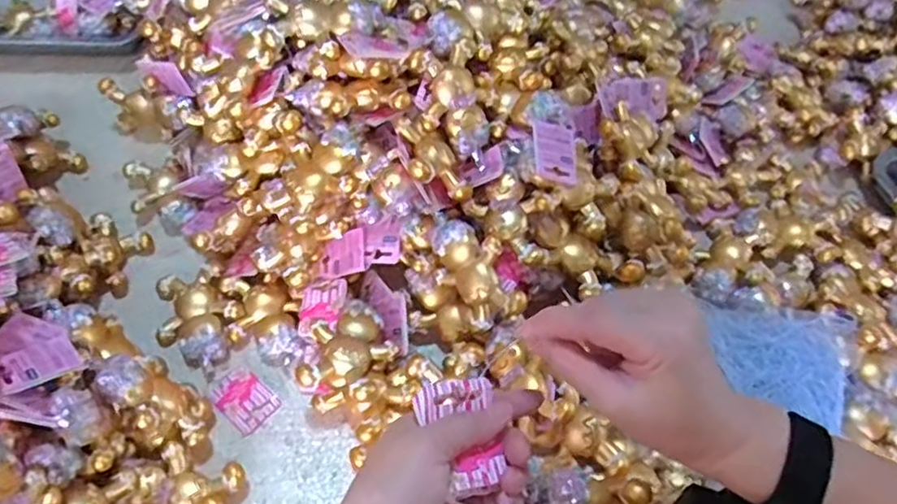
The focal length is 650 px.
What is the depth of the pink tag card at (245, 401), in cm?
63.4
